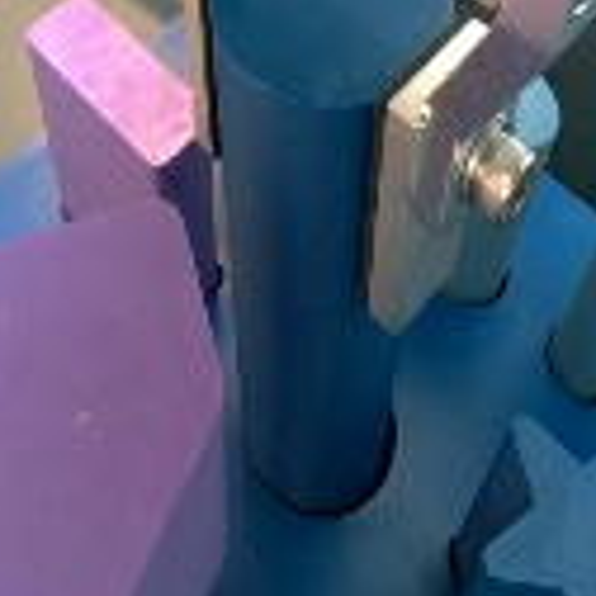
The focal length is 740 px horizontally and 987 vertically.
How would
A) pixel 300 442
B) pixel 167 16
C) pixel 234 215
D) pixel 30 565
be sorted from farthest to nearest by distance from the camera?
1. pixel 167 16
2. pixel 300 442
3. pixel 234 215
4. pixel 30 565

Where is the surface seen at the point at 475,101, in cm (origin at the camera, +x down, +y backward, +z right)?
(-2.1, -10.6, 2.5)

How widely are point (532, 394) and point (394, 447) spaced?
0.044m

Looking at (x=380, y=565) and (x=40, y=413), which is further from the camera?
(x=380, y=565)

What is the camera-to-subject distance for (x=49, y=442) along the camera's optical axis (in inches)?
3.56

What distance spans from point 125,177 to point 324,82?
92 millimetres

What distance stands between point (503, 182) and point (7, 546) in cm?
7.5

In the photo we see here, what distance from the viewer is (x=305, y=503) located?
0.643ft

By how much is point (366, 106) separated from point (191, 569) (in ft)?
0.189

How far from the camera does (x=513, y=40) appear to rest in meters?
0.103

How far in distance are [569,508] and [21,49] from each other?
28.8 centimetres

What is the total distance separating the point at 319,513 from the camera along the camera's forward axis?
199 mm

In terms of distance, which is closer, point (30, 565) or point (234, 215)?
point (30, 565)

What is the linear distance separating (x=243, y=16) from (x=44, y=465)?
6.2 centimetres

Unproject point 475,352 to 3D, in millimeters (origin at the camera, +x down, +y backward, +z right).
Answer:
(12, -223, 53)

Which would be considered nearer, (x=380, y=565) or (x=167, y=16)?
(x=380, y=565)

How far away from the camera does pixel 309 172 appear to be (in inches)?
4.65

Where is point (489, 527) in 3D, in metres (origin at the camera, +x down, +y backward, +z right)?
(0.039, -0.166, 0.043)

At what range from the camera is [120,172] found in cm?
19.2

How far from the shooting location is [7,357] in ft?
0.310

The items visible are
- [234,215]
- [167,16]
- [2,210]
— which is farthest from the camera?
[167,16]

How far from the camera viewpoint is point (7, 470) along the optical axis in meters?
0.088

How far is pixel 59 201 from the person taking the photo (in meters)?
0.237
